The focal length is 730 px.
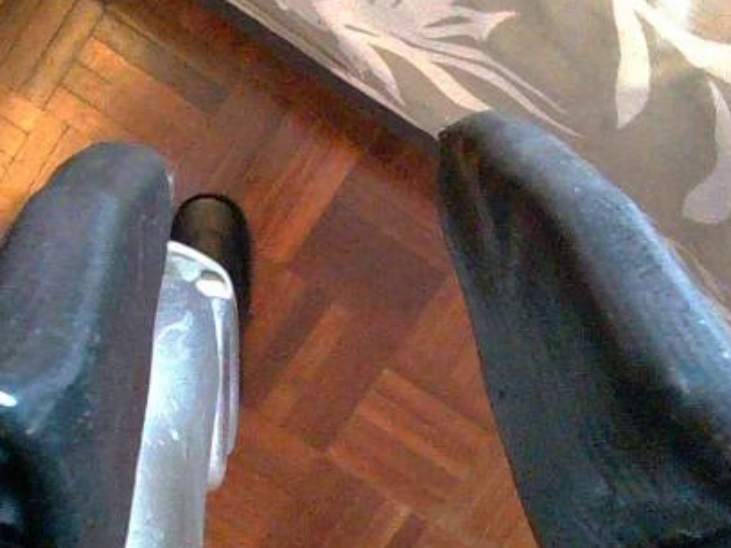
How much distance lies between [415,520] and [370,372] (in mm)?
157

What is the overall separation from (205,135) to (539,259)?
59.6cm

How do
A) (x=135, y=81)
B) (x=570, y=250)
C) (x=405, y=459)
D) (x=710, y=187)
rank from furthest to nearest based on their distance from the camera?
(x=405, y=459) > (x=135, y=81) > (x=710, y=187) > (x=570, y=250)

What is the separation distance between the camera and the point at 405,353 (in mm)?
691

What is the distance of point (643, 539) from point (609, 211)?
29 millimetres

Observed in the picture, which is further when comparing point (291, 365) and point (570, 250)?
point (291, 365)

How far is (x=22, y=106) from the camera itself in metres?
0.60

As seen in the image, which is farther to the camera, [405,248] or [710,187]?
[405,248]

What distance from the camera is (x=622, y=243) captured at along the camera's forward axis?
0.07 meters

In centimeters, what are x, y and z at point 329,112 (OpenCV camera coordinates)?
(-3.5, -14.7, 64.5)

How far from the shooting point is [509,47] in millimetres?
292

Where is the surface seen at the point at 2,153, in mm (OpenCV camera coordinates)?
(-326, -108, 607)

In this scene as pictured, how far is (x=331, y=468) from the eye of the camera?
2.289 ft

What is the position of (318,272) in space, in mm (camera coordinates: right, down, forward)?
(-46, -1, 670)

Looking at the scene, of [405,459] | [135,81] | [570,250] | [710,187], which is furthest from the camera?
[405,459]

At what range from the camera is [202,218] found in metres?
0.62

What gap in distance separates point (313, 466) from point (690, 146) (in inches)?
19.64

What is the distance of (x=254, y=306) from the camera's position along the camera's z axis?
667mm

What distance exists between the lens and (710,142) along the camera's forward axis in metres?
0.29

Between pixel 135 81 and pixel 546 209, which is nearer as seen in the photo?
pixel 546 209

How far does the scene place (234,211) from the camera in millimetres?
642
